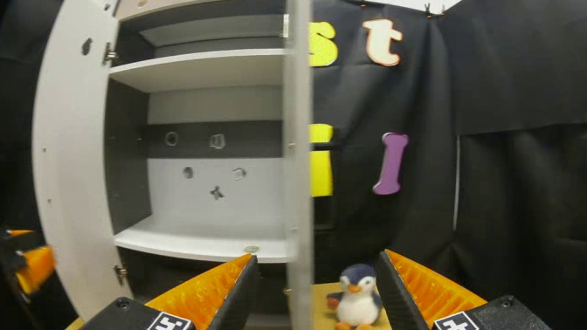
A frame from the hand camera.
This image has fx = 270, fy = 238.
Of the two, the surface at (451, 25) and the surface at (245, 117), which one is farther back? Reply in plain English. The surface at (451, 25) is further away.
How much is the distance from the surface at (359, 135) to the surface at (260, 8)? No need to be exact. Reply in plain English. Around 681 mm, point to point.
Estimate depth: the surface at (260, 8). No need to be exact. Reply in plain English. 537 mm.
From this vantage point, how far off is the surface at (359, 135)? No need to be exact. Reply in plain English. Approximately 1033 mm.
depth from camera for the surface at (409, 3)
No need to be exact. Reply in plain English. It's about 976 mm away.
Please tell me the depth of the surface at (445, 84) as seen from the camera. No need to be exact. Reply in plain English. The depth is 1022 mm.
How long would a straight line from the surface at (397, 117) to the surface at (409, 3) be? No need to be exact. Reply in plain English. Roughly 724 mm.
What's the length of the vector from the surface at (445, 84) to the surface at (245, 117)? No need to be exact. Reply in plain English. They're about 921 mm apart.
